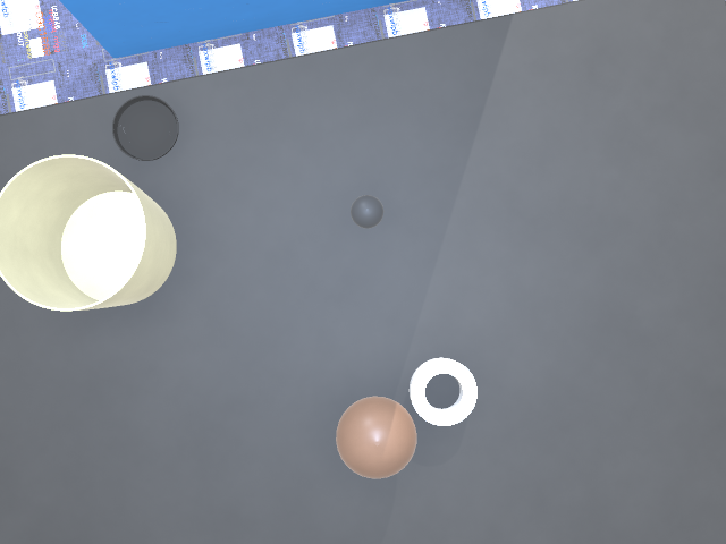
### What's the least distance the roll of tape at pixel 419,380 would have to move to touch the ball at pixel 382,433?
About 8 millimetres.

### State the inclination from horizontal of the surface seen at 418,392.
About 0 deg.

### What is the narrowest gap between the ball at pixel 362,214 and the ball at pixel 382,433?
About 143 millimetres.

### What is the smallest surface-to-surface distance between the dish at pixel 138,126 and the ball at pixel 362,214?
About 164 millimetres.

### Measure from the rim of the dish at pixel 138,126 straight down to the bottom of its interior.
About 7 millimetres.

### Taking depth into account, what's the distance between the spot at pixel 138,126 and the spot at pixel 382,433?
About 341 millimetres.

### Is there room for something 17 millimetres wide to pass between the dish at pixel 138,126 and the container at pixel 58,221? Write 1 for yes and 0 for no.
1

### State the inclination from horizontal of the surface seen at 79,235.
About 0 deg.

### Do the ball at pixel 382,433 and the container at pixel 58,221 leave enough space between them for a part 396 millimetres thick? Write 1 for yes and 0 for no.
0

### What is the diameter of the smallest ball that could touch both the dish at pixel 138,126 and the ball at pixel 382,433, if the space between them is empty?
About 270 millimetres.

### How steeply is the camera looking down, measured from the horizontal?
About 87 deg.

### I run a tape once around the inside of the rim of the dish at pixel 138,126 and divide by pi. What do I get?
About 56 millimetres.

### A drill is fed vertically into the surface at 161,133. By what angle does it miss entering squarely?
About 0 deg.

